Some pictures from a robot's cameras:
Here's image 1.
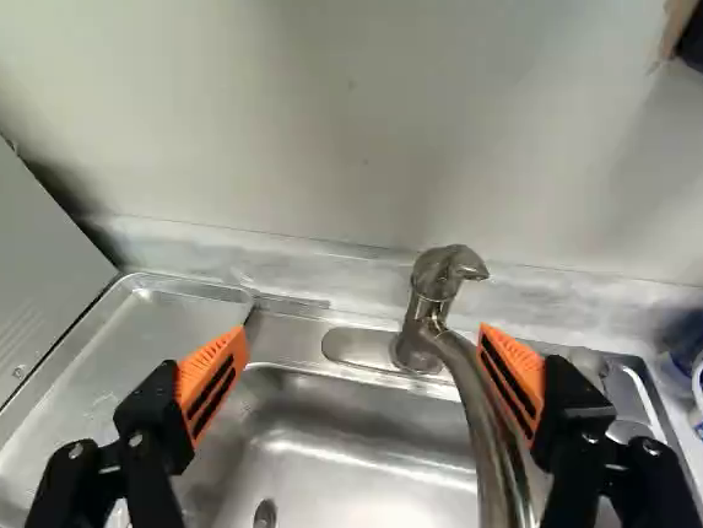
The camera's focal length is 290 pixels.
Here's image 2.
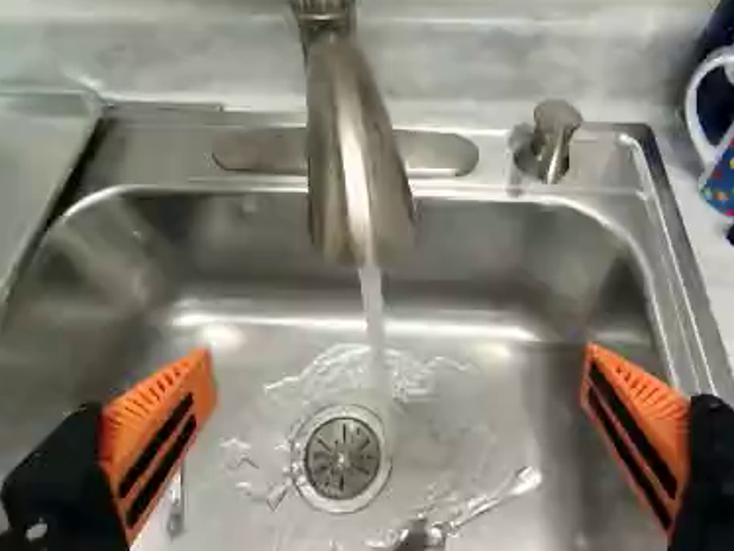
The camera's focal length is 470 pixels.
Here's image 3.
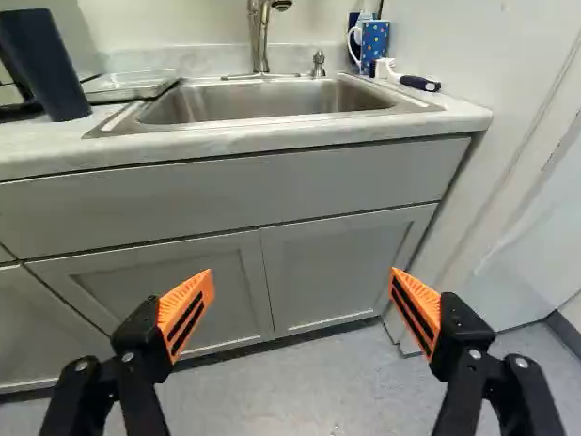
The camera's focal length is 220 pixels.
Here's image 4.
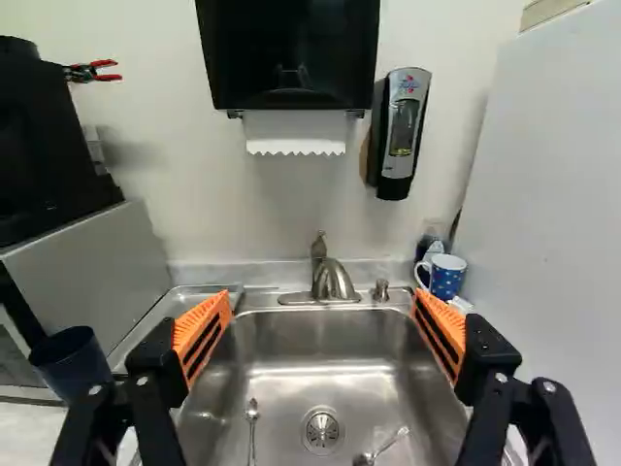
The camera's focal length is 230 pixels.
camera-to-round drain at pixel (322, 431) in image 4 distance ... 22 in.
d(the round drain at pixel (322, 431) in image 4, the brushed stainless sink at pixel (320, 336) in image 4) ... 9 in.
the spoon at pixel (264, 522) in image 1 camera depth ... 17 in.
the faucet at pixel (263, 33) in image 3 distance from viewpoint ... 25 in.
